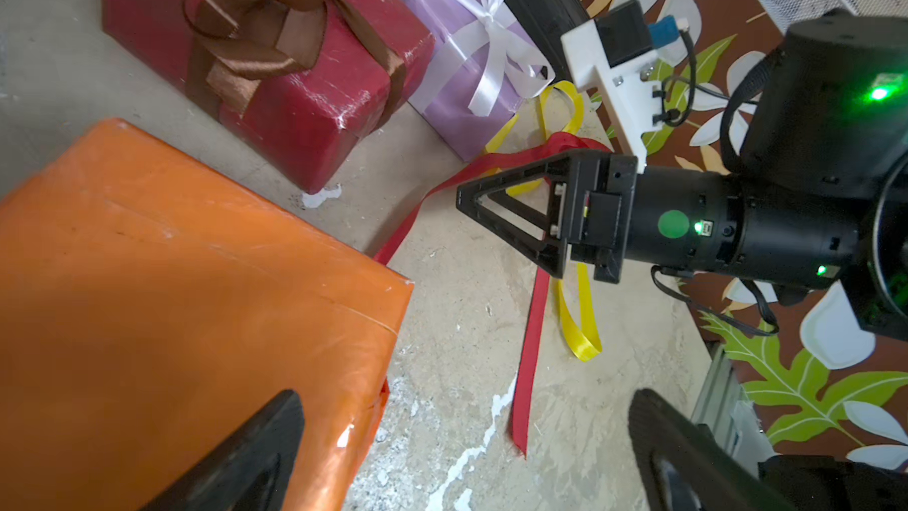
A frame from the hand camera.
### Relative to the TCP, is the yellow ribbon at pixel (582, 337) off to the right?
Yes.

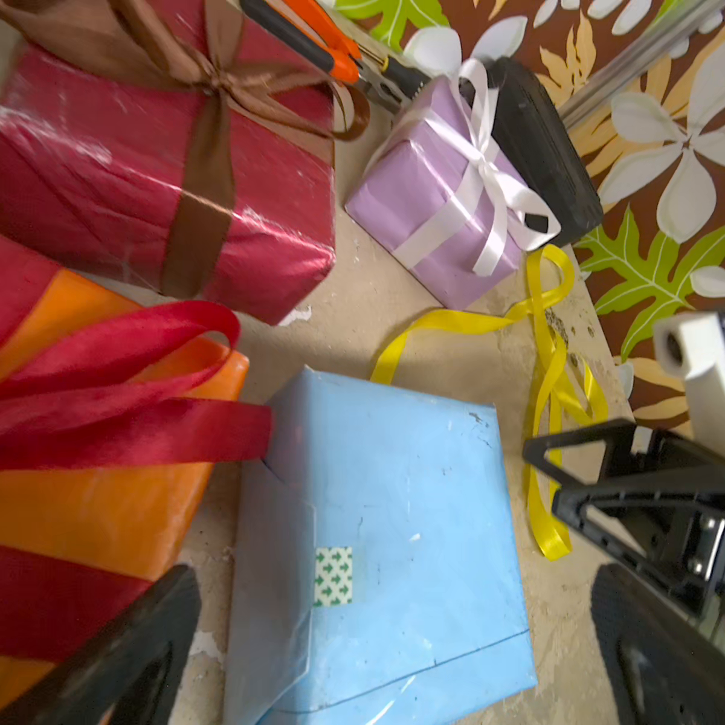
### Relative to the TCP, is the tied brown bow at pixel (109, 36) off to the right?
No.

